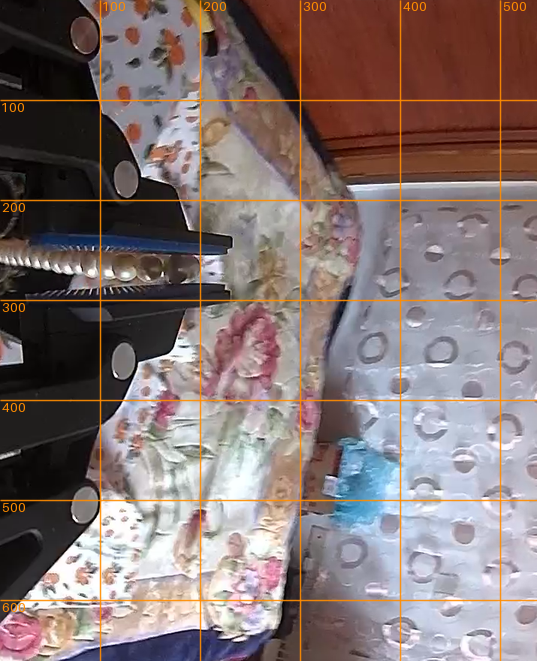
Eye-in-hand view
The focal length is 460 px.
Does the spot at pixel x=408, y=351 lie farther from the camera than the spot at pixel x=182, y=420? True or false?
True.
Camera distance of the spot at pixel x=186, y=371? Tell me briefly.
94 cm, roughly.
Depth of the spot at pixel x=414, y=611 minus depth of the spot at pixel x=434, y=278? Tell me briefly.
Just about -45 cm.
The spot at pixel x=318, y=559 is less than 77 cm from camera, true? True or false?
False.
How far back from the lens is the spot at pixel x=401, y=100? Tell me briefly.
Around 108 cm.
